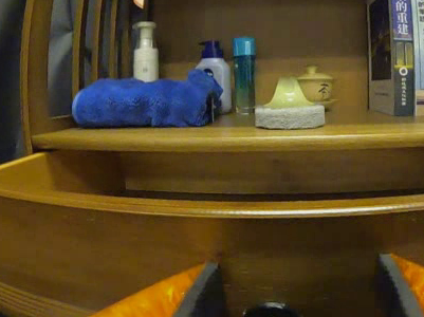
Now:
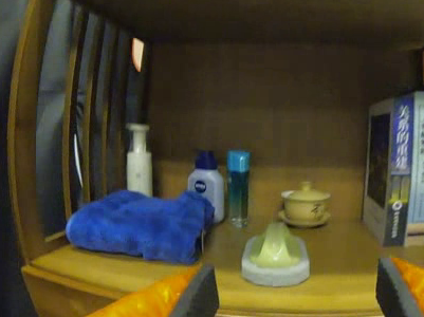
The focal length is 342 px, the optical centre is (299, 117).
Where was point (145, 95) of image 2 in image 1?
[150, 10]
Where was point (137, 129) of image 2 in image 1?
[145, 26]
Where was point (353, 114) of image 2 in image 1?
[352, 11]
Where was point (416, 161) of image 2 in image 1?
[416, 28]
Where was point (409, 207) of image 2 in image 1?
[415, 74]
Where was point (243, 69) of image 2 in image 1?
out of view
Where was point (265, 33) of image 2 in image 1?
out of view
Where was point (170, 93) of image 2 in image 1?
[175, 2]
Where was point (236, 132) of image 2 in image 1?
[240, 31]
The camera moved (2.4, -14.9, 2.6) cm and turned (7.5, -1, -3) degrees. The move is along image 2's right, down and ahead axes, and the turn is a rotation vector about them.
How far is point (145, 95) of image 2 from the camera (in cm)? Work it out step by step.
Same point in image 1: (150, 10)
Lens distortion: too large to triangulate
Estimated depth ~ 64.6 cm
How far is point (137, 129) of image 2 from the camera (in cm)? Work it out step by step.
Same point in image 1: (145, 26)
Lens distortion: too large to triangulate
Estimated depth ~ 54.8 cm
